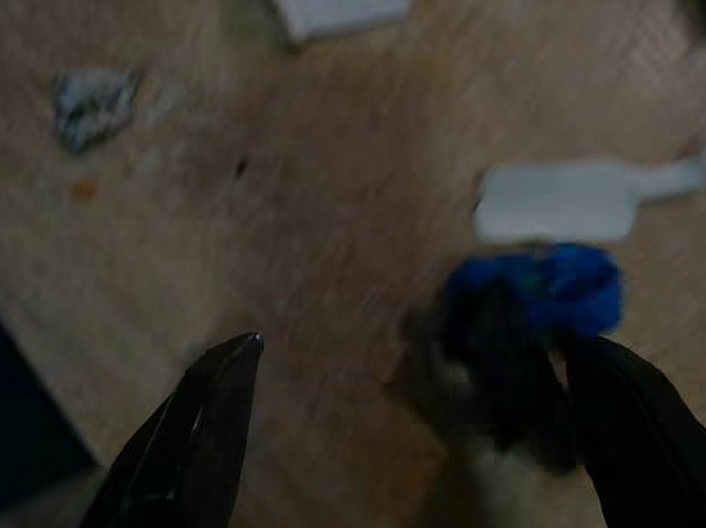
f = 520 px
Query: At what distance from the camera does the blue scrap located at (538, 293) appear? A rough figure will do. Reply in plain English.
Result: The depth is 107 mm.
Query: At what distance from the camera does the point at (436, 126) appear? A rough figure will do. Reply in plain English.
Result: The depth is 128 mm.
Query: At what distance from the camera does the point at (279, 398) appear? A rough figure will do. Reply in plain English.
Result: The depth is 124 mm.
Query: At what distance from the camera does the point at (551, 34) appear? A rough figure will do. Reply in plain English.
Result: The depth is 129 mm.
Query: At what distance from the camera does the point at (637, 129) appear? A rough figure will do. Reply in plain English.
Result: The depth is 125 mm.
